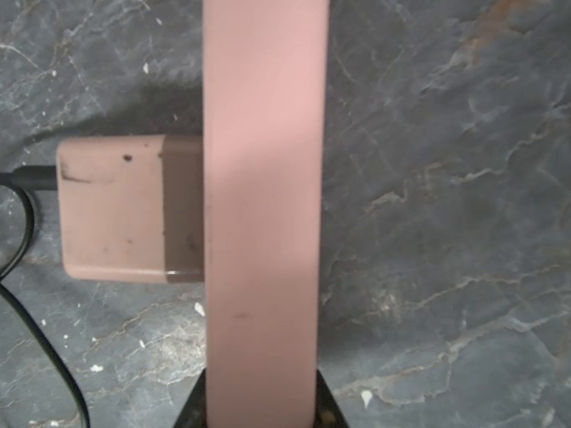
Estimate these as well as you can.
Estimate the camera's range to the spot at pixel (415, 109).
Answer: roughly 10.6 centimetres
Depth reading at the spot at pixel (137, 60)?
Answer: roughly 10.7 centimetres
Give me the depth of the spot at pixel (126, 84).
Answer: roughly 10.8 centimetres
Compared with the spot at pixel (567, 207), is the spot at pixel (62, 199) farther from the camera? Reply YES or NO.
Answer: NO
In three-dimensional space, how far apart are the spot at pixel (137, 60) and the spot at pixel (524, 367)?
Answer: roughly 19.3 centimetres
Checking: how far is the spot at pixel (562, 24) from my camera right now?
Answer: roughly 10.2 centimetres
the depth at the spot at pixel (524, 367)?
Answer: roughly 12.0 centimetres
